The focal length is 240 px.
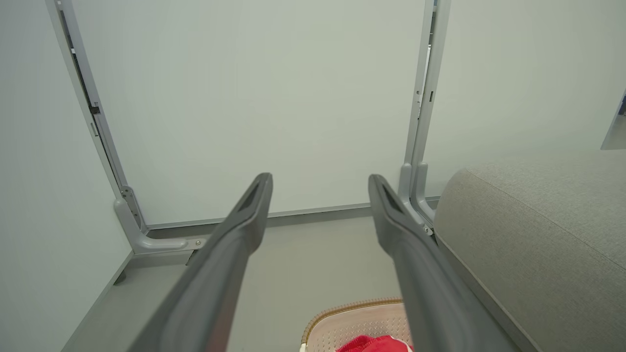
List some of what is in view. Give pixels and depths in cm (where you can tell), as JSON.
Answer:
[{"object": "red clothing", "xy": [374, 344]}, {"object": "seat", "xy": [538, 234], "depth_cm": 42.8}, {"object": "basket", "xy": [354, 320], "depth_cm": 48.5}]

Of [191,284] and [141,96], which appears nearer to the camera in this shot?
[191,284]

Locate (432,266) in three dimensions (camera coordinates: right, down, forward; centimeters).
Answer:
(3.2, 2.6, 6.4)

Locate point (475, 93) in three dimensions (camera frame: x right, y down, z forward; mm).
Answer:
(566, -262, 826)

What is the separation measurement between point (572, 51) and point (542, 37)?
164mm

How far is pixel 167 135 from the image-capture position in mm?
714

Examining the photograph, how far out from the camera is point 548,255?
402mm

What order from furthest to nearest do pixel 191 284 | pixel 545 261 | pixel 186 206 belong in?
1. pixel 186 206
2. pixel 545 261
3. pixel 191 284

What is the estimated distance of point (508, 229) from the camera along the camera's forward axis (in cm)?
47.9

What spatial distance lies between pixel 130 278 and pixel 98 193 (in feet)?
1.00

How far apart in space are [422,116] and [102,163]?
0.97 metres

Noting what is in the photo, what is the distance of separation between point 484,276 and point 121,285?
3.235 ft

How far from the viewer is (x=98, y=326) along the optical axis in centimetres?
57.8

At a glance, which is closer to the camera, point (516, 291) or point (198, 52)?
point (516, 291)

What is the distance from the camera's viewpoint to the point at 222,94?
2.283 ft

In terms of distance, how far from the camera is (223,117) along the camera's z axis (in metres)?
0.72

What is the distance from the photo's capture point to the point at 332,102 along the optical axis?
76.1 centimetres

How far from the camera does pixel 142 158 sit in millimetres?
728
